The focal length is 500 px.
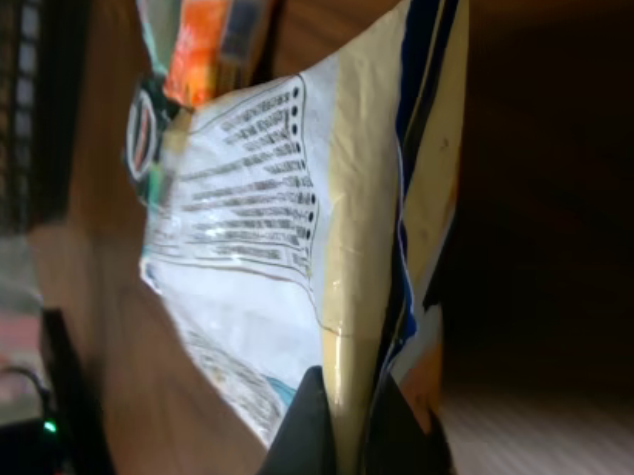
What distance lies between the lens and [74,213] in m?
0.582

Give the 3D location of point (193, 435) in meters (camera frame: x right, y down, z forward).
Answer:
(-0.076, 0.123, 0.316)

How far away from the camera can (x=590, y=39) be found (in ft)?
0.393

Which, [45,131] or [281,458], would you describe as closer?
[281,458]

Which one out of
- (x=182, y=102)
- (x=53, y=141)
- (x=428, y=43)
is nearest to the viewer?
(x=428, y=43)

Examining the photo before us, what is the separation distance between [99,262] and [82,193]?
0.343ft

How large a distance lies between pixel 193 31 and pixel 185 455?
0.254 metres

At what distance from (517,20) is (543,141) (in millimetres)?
36

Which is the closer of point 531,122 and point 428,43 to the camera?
point 428,43

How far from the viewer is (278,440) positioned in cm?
6.9

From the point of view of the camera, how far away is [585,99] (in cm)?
12.1

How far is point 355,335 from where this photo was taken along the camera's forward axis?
0.082 metres

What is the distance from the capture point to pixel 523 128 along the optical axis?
135 mm

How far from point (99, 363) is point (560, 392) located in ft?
1.544

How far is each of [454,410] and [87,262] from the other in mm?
474

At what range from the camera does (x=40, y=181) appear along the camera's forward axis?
586 millimetres

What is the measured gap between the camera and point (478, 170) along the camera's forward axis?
147 mm

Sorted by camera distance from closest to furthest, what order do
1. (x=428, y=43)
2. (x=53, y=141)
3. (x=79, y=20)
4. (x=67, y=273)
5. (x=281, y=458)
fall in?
(x=281, y=458) → (x=428, y=43) → (x=79, y=20) → (x=53, y=141) → (x=67, y=273)

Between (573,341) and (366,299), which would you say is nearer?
(366,299)

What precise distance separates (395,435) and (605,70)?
10.2 centimetres

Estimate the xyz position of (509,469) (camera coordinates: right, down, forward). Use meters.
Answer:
(0.054, 0.065, 0.139)

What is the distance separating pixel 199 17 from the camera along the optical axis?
226 millimetres

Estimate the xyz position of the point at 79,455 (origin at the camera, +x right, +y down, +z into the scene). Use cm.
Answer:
(-23.0, 21.2, 49.7)
